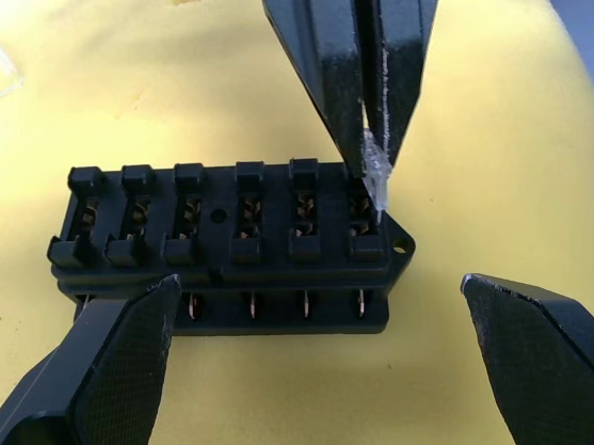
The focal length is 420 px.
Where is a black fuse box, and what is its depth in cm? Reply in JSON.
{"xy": [278, 250], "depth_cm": 10.7}
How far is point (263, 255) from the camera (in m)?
0.106
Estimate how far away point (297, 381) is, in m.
0.114
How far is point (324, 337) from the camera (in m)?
0.119
